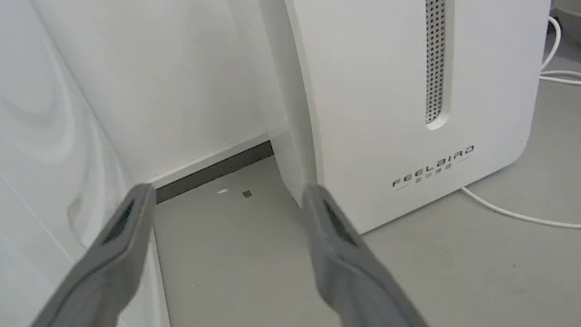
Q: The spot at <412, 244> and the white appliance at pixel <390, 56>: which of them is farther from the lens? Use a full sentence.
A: Measured from the camera, the farther of the spot at <412, 244> and the white appliance at pixel <390, 56> is the spot at <412, 244>.
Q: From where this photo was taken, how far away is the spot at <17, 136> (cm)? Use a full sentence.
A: The camera sees the spot at <17, 136> at a depth of 30.9 cm.
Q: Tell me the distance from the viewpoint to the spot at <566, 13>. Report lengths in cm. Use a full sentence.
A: From the viewpoint of this photo, the spot at <566, 13> is 93.9 cm away.
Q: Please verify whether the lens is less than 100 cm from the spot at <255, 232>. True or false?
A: true
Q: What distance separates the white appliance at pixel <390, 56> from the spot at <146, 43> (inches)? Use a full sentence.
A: The spot at <146, 43> lies at a distance from the white appliance at pixel <390, 56> of about 18.2 in.
